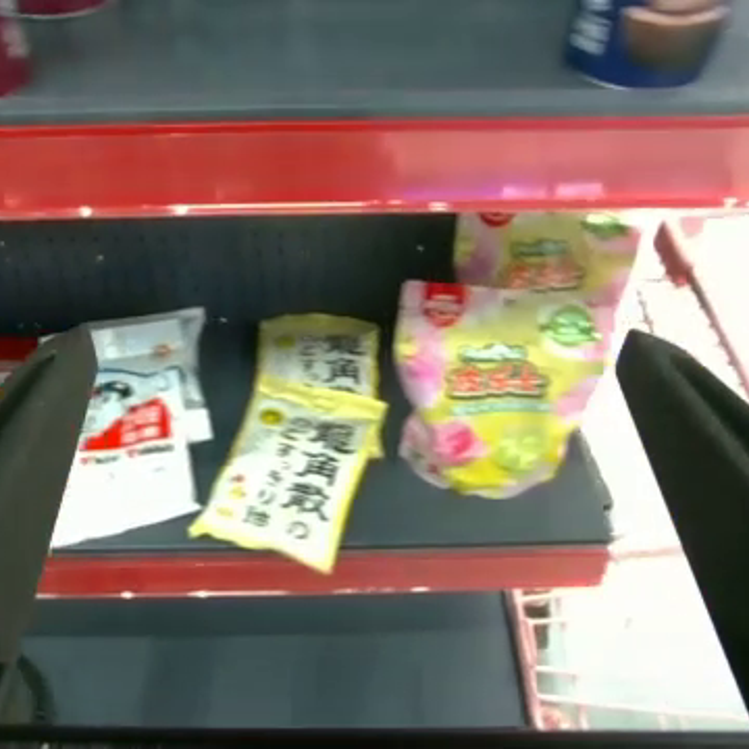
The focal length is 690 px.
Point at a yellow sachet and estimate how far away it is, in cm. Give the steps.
Pixel: (304, 450)
Opposite edges: (232, 449), (354, 491)
Size in pixels = sqrt((354 - 232)**2 + (491 - 449)**2) = 129 px
Physical size ~ 12.3 cm
Depth = focal length * physical size / size in pixels = 690 * 12.3 / 129 = 65.8 cm
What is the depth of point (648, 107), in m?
0.294
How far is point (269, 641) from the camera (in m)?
0.950
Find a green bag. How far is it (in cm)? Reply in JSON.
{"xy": [502, 385], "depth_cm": 57.5}
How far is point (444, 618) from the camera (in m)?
0.963
